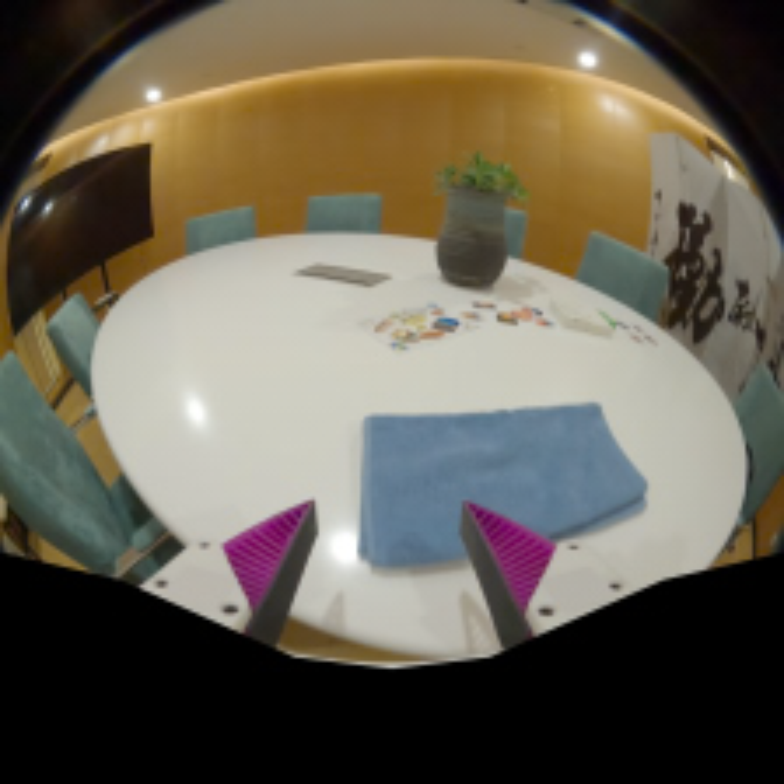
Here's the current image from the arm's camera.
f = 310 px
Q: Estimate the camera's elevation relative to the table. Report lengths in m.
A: Around 0.269 metres
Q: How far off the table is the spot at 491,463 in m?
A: Around 0.016 metres
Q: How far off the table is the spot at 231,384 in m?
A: Around 0.000 metres
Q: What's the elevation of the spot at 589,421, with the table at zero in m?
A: Around 0.018 metres
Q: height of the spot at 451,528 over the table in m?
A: Around 0.016 metres
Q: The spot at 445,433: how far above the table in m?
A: Around 0.016 metres
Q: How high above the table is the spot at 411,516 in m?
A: Around 0.016 metres
